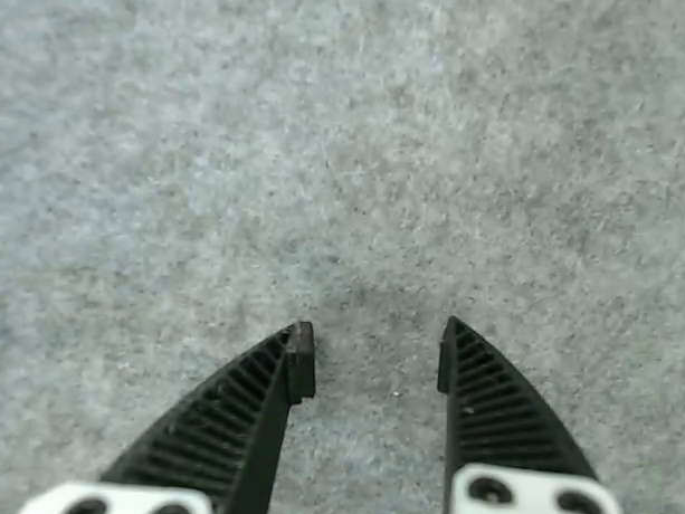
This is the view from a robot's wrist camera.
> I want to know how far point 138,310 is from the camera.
0.125m
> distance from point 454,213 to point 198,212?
0.063m
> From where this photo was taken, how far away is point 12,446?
0.127m
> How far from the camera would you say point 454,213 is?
0.129m
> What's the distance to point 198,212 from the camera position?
0.123m
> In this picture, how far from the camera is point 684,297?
0.139m
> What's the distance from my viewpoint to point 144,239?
0.122m
